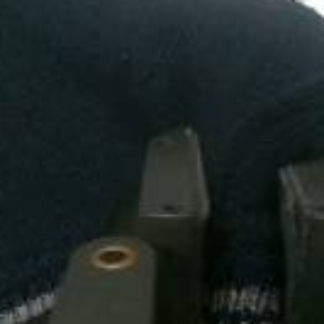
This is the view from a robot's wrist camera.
* **lens-to-sweater at 239,308 distance (mm):** 85
* **point 71,96 distance from lens (mm):** 118
* **point 52,218 depth (mm):** 102
* **camera-nearest of point 125,247 and point 186,59:** point 125,247
* **foreground pick, point 196,86 vs point 301,254:** point 301,254
* **3D dist point 125,247 to the sweater at 239,308 (mm):** 25
